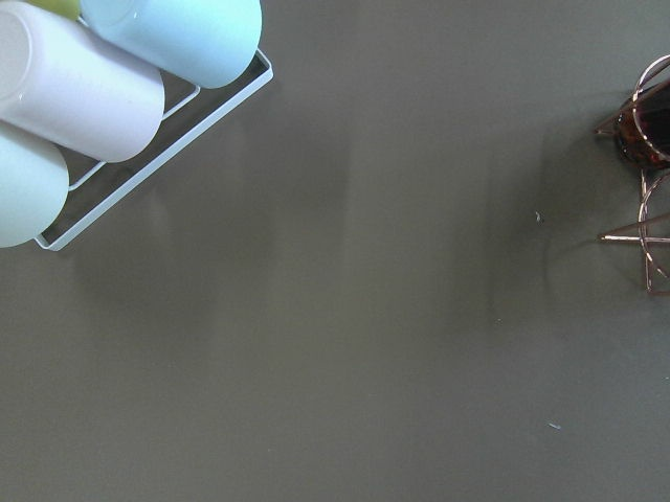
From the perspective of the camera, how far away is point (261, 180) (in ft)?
1.29

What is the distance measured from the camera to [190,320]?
37.7 centimetres

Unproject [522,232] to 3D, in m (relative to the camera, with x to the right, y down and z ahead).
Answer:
(0.152, -0.017, 0.394)

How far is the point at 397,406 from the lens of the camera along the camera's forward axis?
374mm

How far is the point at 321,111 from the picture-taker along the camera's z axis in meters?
0.40

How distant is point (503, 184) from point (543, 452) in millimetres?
212

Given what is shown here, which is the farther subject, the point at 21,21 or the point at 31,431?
the point at 31,431

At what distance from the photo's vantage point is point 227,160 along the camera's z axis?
39.5 cm

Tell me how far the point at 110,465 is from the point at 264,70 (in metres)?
0.33

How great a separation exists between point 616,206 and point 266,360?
1.016 ft

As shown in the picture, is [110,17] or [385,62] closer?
[110,17]

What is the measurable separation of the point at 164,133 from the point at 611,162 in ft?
1.21

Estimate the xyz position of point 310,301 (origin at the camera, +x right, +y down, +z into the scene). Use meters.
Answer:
(-0.020, 0.038, 0.382)

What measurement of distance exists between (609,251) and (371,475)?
0.26 metres

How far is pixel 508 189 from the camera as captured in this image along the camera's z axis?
398mm

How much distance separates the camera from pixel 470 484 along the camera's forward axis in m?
0.37

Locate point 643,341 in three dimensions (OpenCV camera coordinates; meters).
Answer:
(0.245, 0.070, 0.386)

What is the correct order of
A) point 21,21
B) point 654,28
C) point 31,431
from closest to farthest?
point 21,21 < point 31,431 < point 654,28

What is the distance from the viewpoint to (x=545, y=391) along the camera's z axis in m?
0.38

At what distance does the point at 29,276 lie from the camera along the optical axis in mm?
378

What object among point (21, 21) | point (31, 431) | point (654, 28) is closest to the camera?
point (21, 21)

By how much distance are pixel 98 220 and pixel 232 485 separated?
230 millimetres
